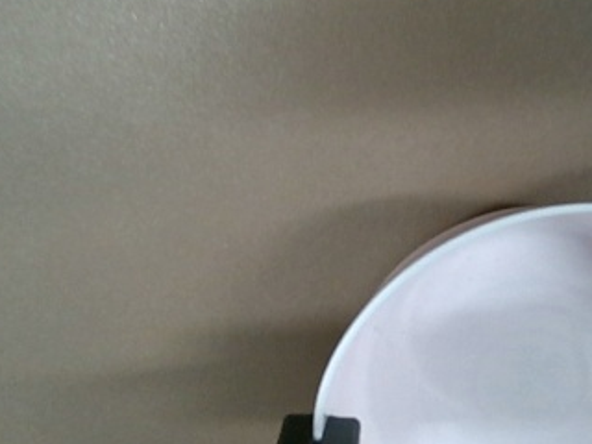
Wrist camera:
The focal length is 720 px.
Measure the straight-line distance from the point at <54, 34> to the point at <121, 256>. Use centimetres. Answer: 6cm
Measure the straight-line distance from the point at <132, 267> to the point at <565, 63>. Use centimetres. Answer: 12cm
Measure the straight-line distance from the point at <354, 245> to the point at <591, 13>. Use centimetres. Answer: 8cm
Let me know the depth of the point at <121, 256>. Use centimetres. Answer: 19cm
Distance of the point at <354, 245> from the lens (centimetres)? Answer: 18cm
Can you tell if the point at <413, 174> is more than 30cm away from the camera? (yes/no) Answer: no
